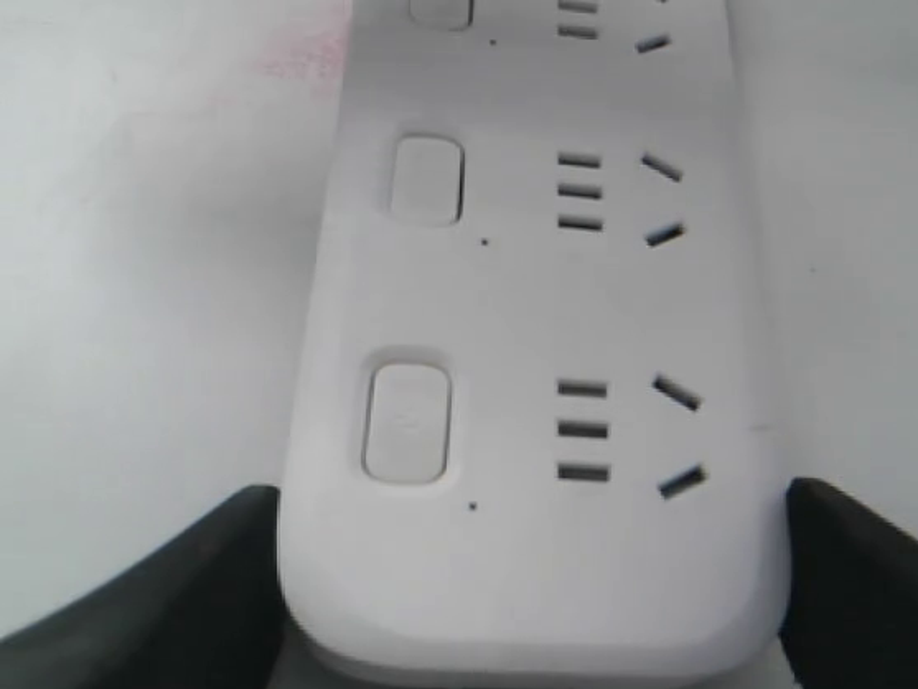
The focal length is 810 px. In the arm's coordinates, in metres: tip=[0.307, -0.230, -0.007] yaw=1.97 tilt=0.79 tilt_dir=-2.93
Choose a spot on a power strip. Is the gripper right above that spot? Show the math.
Power strip: pixel (536, 478)
Going straight down, the gripper lands at: (535, 575)
Offset right in the image ≈ -0.004 m
Offset up in the image ≈ 0.008 m
Image right, in the arm's axes = (cos(yaw), sin(yaw)) = (cos(1.97), sin(1.97)) = (-0.389, 0.921)
Image up, in the arm's axes = (-sin(yaw), cos(yaw)) = (-0.921, -0.389)
Move = offset right × image right + offset up × image up = -0.004 × (-0.389, 0.921) + 0.008 × (-0.921, -0.389) = (-0.006, -0.007) m
Goal = tip + move = (0.307, -0.230) + (-0.006, -0.007) = (0.301, -0.237) m
Distance to move = √((-0.006)² + (-0.007)²) = 0.009 m
Lined up (within 0.02 m)? 0.009 < 0.02, so yes
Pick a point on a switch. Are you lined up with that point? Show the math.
Switch: pixel (407, 427)
Going straight down, the gripper lands at: (535, 575)
Offset right in the image ≈ -0.021 m
Offset up in the image ≈ 0.015 m
Image right, in the arm's axes = (cos(yaw), sin(yaw)) = (cos(1.97), sin(1.97)) = (-0.389, 0.921)
Image up, in the arm's axes = (-sin(yaw), cos(yaw)) = (-0.921, -0.389)
Move = offset right × image right + offset up × image up = -0.021 × (-0.389, 0.921) + 0.015 × (-0.921, -0.389) = (-0.006, -0.025) m
Goal = tip + move = (0.307, -0.230) + (-0.006, -0.025) = (0.301, -0.255) m
Distance to move = √((-0.006)² + (-0.025)²) = 0.026 m
Lined up (within 0.02 m)? 0.026 ≥ 0.02, so no
